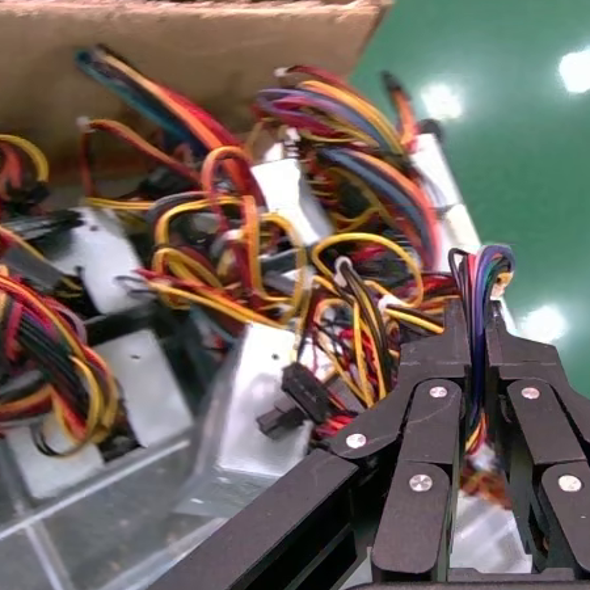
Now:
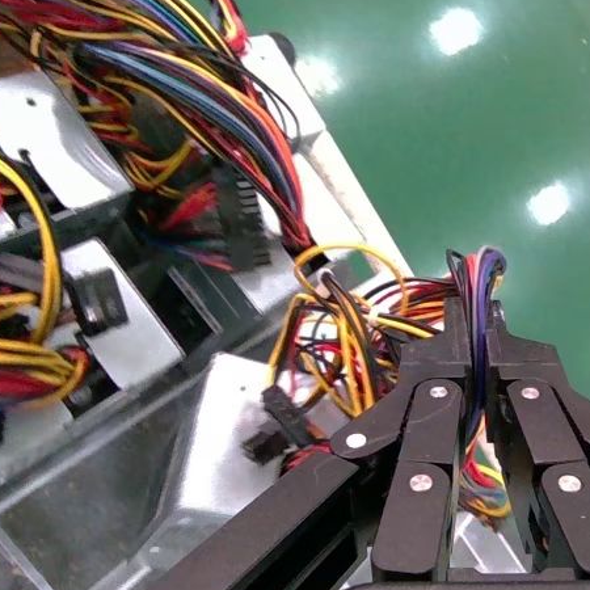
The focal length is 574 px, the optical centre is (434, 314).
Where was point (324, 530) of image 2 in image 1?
on the gripper
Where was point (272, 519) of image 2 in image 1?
on the gripper
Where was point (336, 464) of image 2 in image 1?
on the gripper
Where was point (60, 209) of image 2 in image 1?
[289, 246]
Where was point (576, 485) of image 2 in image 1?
on the gripper
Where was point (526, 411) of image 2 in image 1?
on the gripper
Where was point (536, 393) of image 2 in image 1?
on the gripper
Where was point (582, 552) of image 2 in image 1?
on the gripper
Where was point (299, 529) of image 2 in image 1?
on the gripper
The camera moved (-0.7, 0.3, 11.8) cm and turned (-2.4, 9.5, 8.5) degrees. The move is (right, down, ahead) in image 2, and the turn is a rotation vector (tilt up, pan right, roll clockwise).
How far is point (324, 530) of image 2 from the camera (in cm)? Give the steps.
Same point in image 1: it moves with the camera, so can't triangulate
Depth by eye: about 9.0 cm
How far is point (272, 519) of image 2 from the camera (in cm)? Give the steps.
Same point in image 1: it moves with the camera, so can't triangulate
Depth by eye: about 8.4 cm
